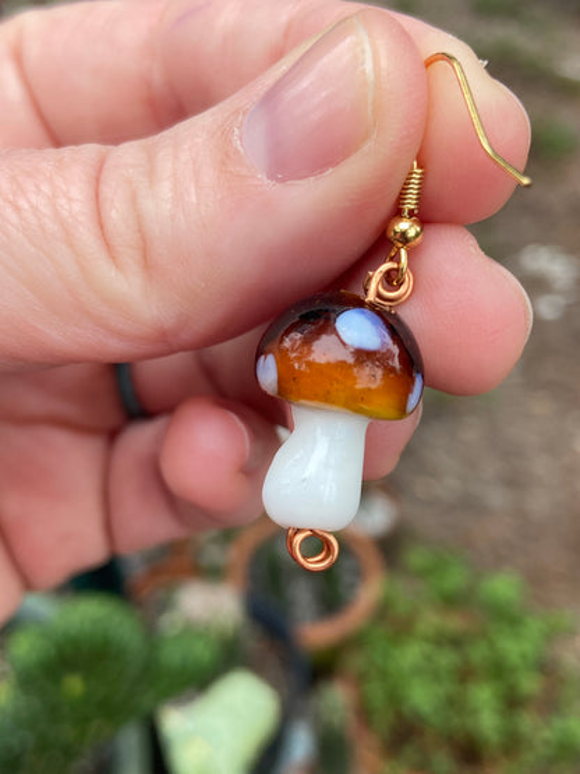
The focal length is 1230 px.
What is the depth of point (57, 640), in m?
0.14
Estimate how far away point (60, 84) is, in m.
0.15
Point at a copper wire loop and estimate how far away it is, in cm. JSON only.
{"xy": [318, 558], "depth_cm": 11.5}
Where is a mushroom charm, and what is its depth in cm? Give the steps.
Position in the image: (345, 375)
Edges: (290, 551), (458, 62)
Span in pixels = sqrt((458 - 290)**2 + (551 - 62)**2) = 517 px
Physical span ~ 4.6 cm
Distance = focal length * physical span / span in pixels = 1230 * 4.6 / 517 = 10.9 cm
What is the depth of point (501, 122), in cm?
11.6
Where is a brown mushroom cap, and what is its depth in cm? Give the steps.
Position in the image: (342, 357)
Edges: (261, 340), (421, 375)
Span in pixels = sqrt((421 - 261)**2 + (375 - 340)**2) = 164 px
Physical span ~ 1.4 cm
Distance = focal length * physical span / span in pixels = 1230 * 1.4 / 164 = 10.5 cm
